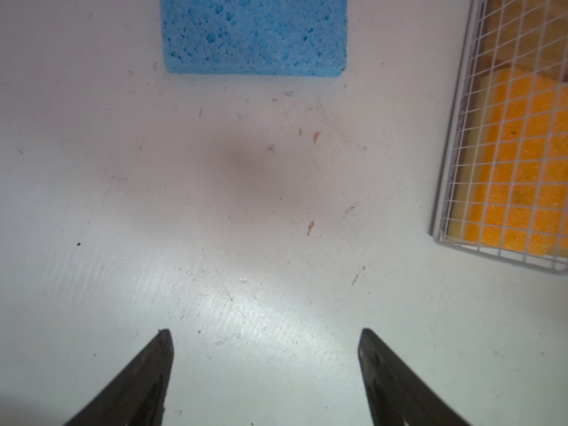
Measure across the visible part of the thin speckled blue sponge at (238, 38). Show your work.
Physical size ≈ 11.9 cm
Edges: (162, 38), (347, 38)
Size in the image = 347 − 162 = 185 px
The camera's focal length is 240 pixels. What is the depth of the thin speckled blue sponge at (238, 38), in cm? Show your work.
Distance from the camera = focal length × physical size ÷ size in the image = 240 × 11.9 ÷ 185 = 15.4 cm
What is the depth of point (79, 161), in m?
0.155
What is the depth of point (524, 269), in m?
0.219
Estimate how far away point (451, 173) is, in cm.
19.1
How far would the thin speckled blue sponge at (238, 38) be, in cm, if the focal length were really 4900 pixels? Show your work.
Distance from the camera = focal length × physical size ÷ size in the image = 4900 × 11.9 ÷ 185 = 315.2 cm
